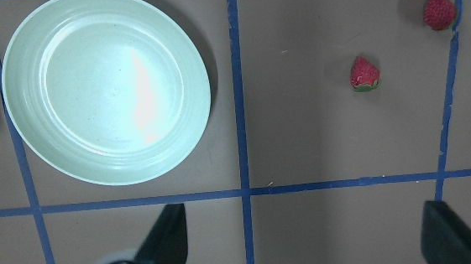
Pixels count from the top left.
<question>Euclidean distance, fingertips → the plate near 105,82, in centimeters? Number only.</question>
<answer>31.7</answer>
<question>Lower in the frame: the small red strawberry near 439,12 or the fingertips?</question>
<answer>the fingertips</answer>
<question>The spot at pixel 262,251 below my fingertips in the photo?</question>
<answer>yes</answer>
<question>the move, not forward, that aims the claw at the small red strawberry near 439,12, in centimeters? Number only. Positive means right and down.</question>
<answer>+14.7, -9.1</answer>
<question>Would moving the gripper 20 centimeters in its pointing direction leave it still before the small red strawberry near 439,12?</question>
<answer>yes</answer>
